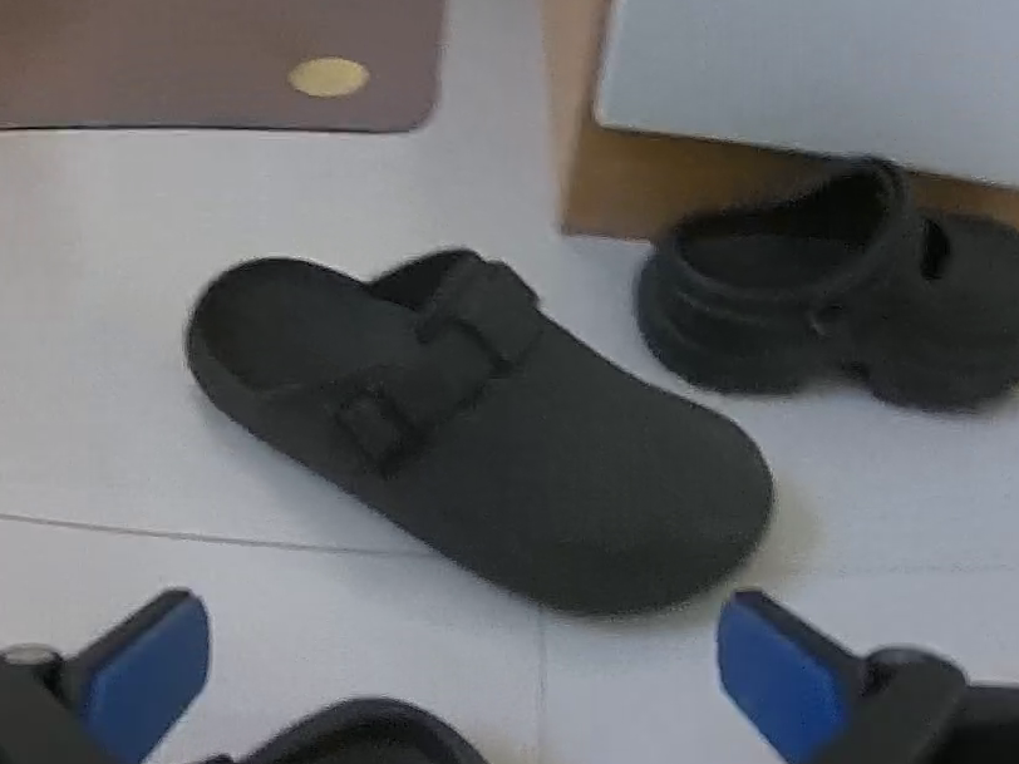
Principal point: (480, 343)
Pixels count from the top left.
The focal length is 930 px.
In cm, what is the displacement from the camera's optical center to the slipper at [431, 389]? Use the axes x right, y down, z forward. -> (-1.7, 0.8, 37.6)
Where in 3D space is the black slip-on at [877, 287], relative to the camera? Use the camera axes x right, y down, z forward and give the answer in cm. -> (21.0, -4.2, 44.8)
